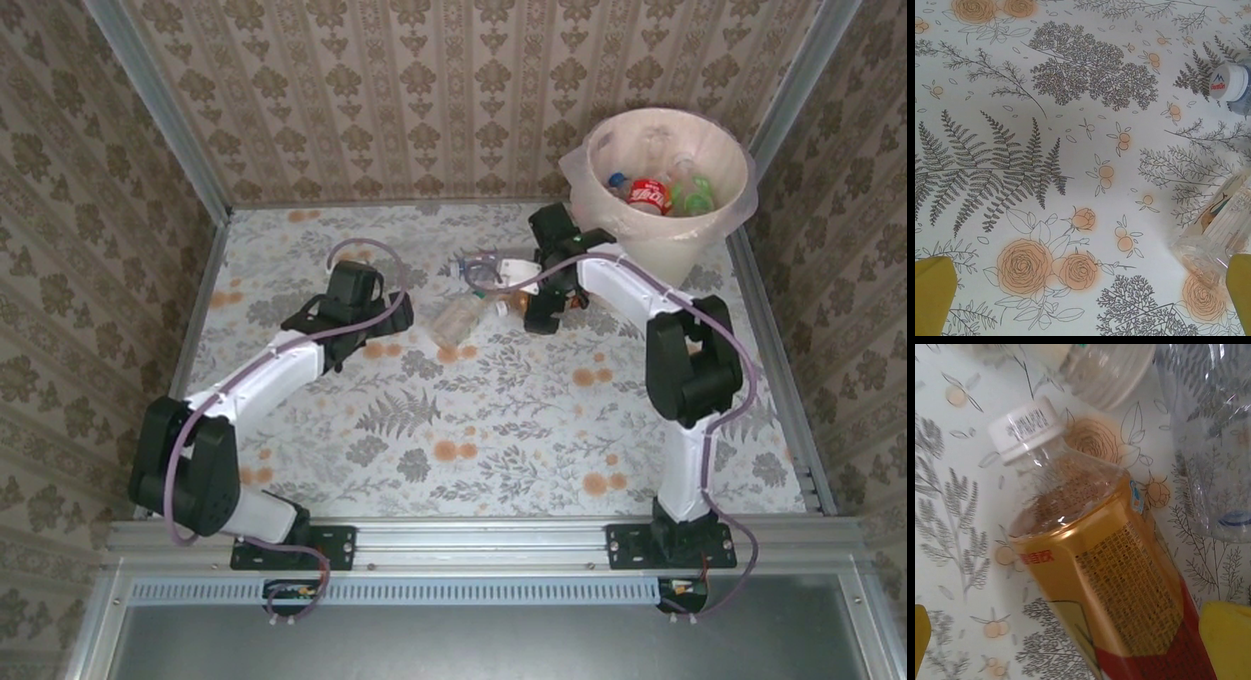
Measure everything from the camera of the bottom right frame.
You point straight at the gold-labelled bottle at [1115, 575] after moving 2.0 centimetres right and 0.3 centimetres up.
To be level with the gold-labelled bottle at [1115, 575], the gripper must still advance 1.8 centimetres.
